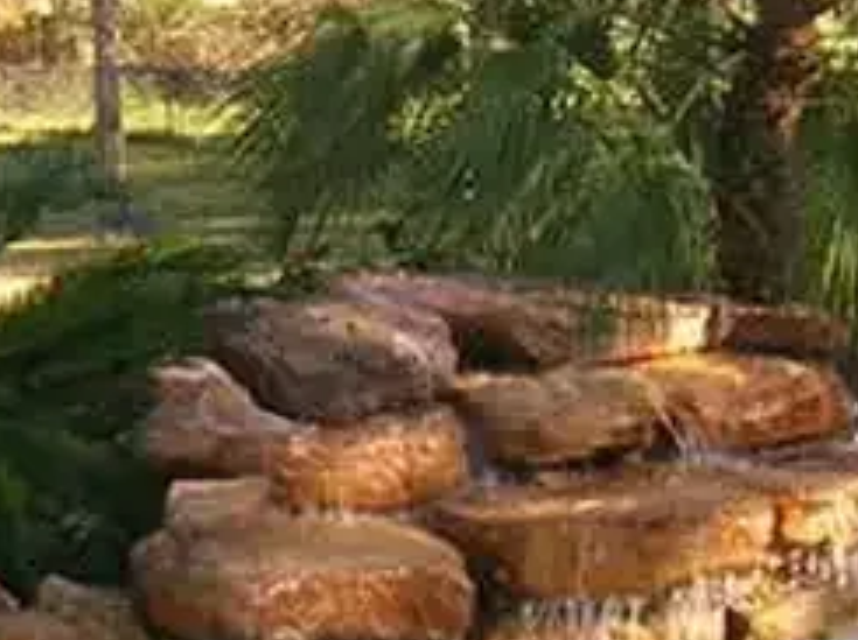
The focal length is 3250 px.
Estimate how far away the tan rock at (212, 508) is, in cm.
946.9
